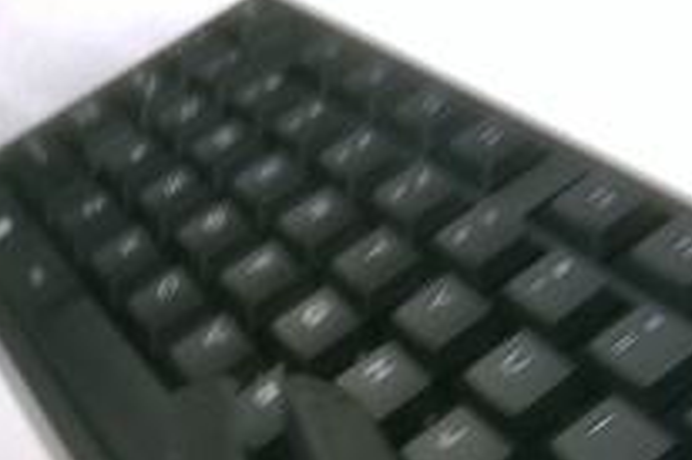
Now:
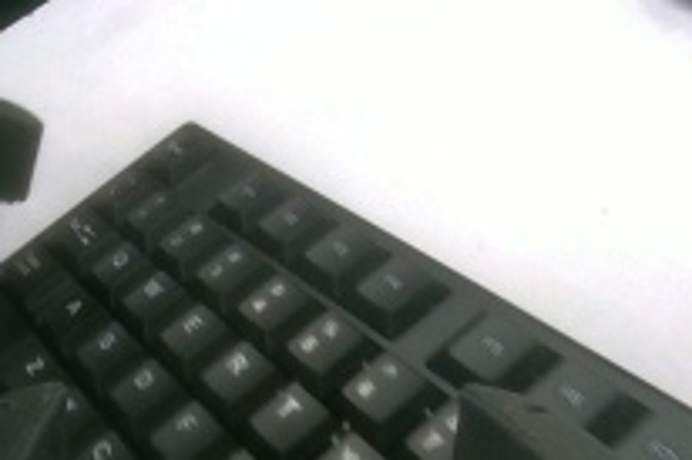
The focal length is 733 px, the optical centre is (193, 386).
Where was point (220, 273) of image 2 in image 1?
[298, 125]
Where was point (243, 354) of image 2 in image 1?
[323, 203]
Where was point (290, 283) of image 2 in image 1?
[377, 136]
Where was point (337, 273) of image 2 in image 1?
[427, 130]
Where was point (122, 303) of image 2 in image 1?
[190, 152]
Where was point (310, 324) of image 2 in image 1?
[398, 175]
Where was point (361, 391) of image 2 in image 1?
[455, 237]
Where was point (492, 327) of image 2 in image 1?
[597, 182]
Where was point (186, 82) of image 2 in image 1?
out of view
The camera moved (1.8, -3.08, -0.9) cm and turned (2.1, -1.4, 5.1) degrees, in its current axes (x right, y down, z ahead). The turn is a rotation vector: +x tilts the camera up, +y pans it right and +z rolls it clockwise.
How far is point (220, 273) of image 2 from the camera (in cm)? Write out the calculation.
Same point in image 1: (298, 125)
Lens distortion: small
With the camera's turn undone = (298, 125) rotated by (-2.1, 1.4, -5.1) degrees = (293, 145)
Disparity in y = 145 − 273 = -128 px
Pixels from centre = 145 − 386 = -241 px
Depth = (focal length × move down − pixels from centre × move ahead) ÷ disparity = (733 × (-3.08) − (-241) × (-0.9)) ÷ (-128) = (-2257.64 − 216.9) ÷ (-128) = -2474.54 ÷ (-128) = 19.3 cm
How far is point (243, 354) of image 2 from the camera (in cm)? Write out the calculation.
Same point in image 1: (323, 203)
Lens distortion: small
With the camera's turn undone = (323, 203) rotated by (-2.1, 1.4, -5.1) degrees = (325, 219)
Disparity in y = 219 − 354 = -135 px
Pixels from centre = 219 − 386 = -167 px
Depth = (focal length × move down − pixels from centre × move ahead) ÷ disparity = (733 × (-3.08) − (-167) × (-0.9)) ÷ (-135) = (-2257.64 − 150.3) ÷ (-135) = -2407.94 ÷ (-135) = 17.8 cm
